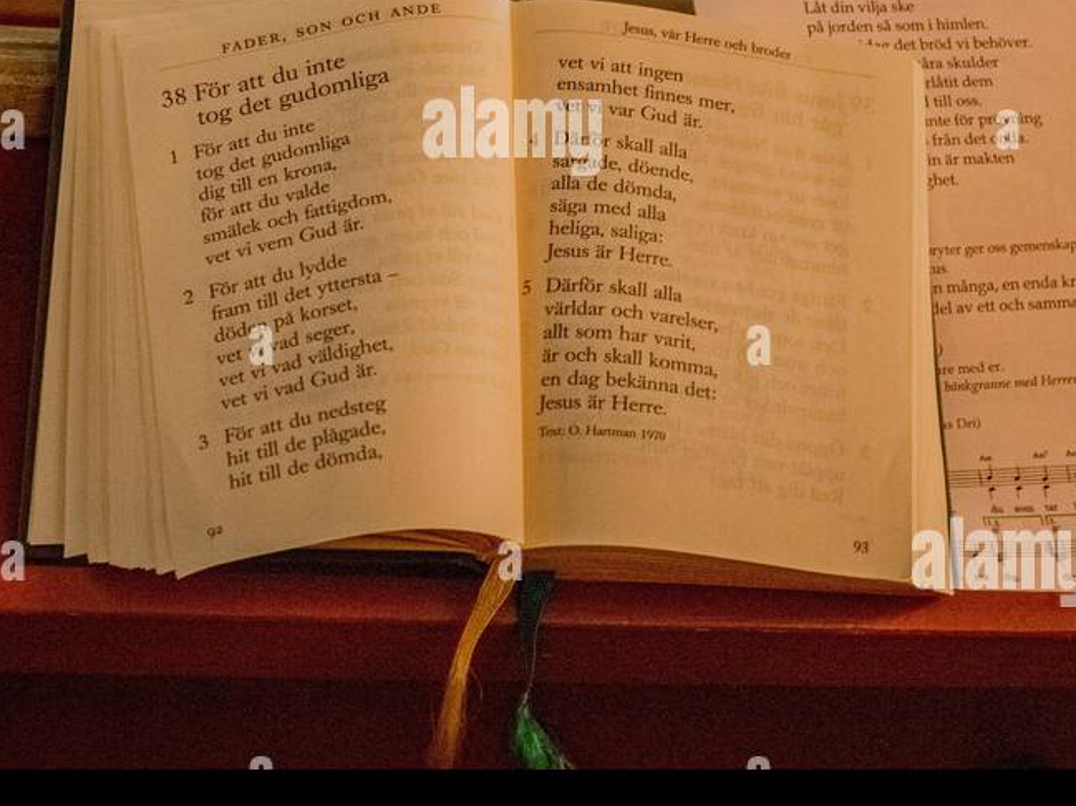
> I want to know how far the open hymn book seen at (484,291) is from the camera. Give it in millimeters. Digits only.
808
